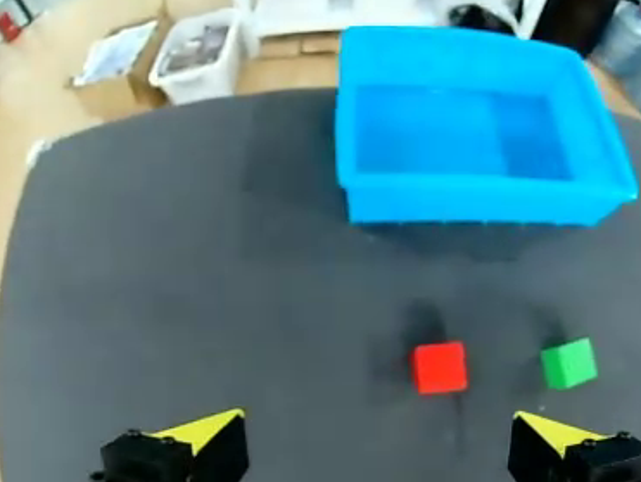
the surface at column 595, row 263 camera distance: 25.1 centimeters
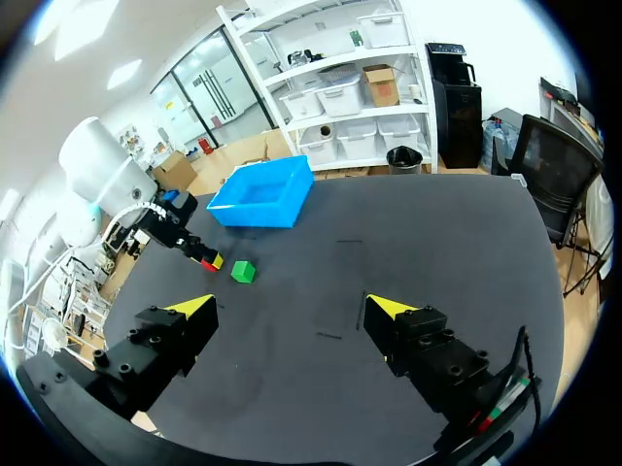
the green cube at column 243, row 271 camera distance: 34.7 centimeters
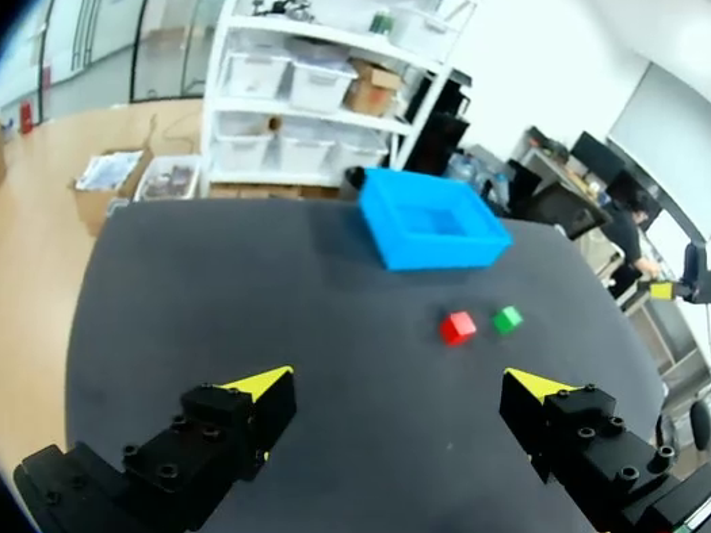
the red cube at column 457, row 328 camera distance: 33.0 centimeters
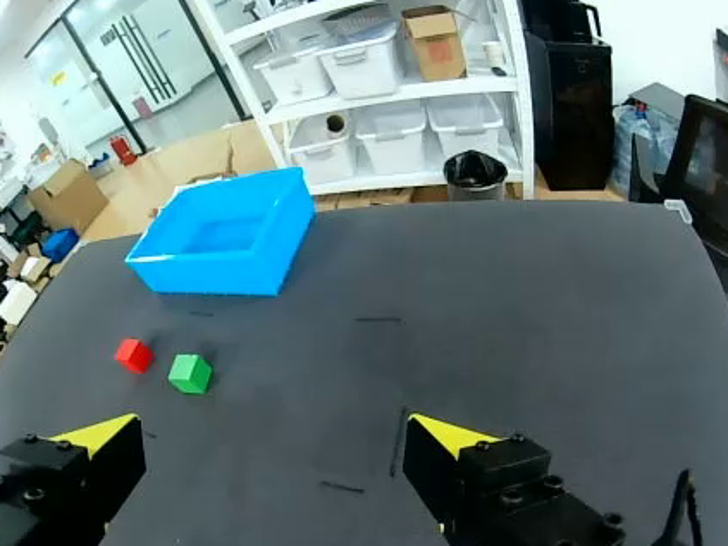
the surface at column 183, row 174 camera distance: 263.5 centimeters
